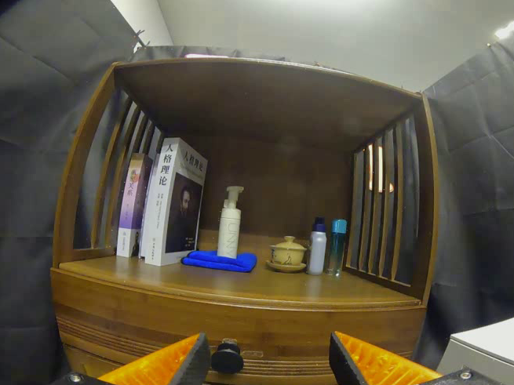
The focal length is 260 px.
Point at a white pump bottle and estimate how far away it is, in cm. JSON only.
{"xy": [229, 222], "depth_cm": 54.0}
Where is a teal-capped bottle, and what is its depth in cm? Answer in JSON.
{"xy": [337, 247], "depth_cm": 56.6}
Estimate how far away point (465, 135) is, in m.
0.908
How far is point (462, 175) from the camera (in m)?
0.942
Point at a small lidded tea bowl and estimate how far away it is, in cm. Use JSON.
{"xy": [287, 253], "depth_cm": 53.2}
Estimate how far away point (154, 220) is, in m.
0.427
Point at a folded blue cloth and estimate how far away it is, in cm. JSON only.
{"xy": [220, 260], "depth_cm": 48.7}
